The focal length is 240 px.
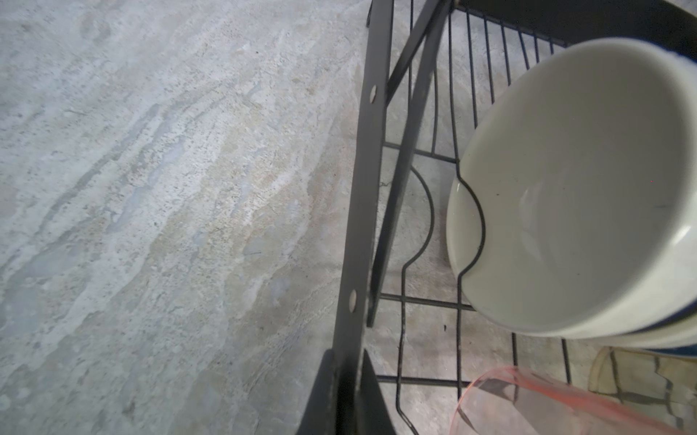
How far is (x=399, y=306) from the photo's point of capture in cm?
15.6

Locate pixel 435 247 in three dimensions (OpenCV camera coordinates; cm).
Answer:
(6.5, 1.6, 17.3)

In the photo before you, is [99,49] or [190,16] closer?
[99,49]

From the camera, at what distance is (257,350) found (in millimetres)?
134

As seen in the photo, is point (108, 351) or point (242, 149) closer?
point (108, 351)

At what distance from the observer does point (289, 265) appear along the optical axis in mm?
150

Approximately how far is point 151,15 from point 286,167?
0.148m

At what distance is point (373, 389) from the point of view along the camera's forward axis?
0.236 feet

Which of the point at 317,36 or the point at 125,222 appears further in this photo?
the point at 317,36

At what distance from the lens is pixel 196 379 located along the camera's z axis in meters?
0.125

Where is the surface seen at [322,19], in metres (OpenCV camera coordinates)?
(-0.018, -0.165, 0.211)

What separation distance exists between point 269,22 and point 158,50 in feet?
0.275

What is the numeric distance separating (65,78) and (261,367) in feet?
0.678

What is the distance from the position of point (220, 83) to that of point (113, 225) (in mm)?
110

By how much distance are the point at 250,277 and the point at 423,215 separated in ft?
0.402

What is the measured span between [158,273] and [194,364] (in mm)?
50

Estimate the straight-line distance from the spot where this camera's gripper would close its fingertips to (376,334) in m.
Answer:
0.060

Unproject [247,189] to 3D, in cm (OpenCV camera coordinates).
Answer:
(-6.2, -2.0, 15.8)

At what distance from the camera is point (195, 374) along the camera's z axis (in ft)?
0.413

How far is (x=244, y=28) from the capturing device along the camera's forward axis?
0.191m

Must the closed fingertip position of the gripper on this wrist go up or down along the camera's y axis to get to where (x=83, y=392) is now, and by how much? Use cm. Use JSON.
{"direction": "down", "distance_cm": 2.4}

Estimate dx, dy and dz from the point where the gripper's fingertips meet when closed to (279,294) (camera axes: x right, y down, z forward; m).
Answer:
(-0.037, -0.012, 0.050)

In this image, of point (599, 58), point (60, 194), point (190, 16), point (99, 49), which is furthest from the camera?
point (190, 16)

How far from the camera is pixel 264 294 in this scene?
0.468 feet

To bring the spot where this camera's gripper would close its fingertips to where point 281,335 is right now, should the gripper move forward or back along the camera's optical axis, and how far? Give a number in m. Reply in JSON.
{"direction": "forward", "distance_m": 0.044}

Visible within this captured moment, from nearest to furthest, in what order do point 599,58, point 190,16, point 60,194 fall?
point 599,58
point 60,194
point 190,16

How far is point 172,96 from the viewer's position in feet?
0.540
